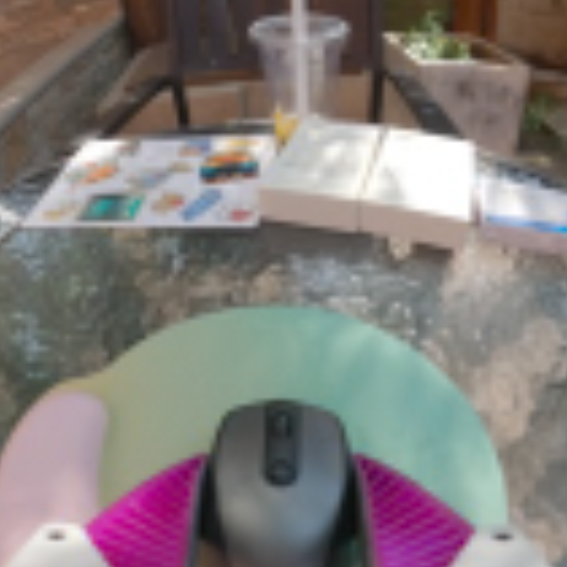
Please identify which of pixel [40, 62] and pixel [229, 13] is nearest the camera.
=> Pixel [229, 13] is closest.
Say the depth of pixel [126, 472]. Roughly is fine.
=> Pixel [126, 472] sits about 20 cm away.
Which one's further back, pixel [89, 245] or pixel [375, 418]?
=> Probably pixel [89, 245].
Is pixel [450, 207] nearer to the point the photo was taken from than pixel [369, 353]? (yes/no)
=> No
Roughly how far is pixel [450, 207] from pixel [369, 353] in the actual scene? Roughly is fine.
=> Somewhere around 13 cm.
